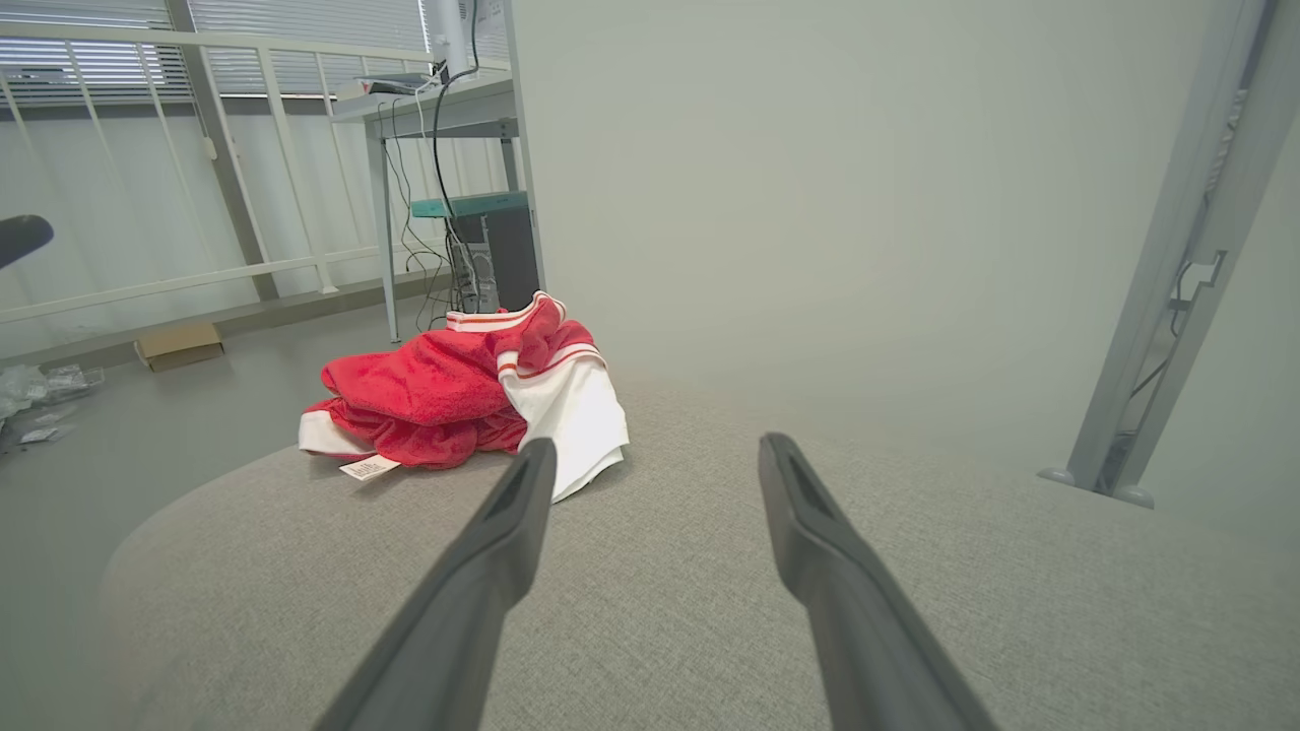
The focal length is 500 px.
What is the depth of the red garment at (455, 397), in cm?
37.1
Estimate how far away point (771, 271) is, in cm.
72.5
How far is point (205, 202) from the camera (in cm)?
205.3
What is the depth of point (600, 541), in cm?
28.9
